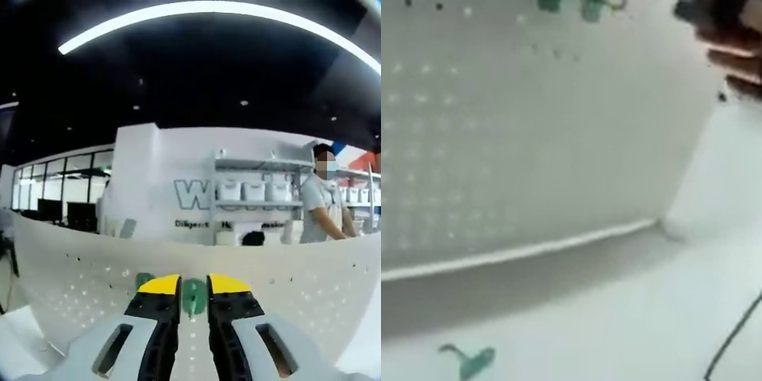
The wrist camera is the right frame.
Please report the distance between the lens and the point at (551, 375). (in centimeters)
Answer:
~37.1 centimeters
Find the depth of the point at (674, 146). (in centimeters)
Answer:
~60.2 centimeters
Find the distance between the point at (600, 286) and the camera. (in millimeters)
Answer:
~512 millimeters
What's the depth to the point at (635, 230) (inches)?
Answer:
~25.6 inches
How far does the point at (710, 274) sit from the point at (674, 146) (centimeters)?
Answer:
~19.9 centimeters
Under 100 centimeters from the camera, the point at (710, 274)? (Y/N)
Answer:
Y
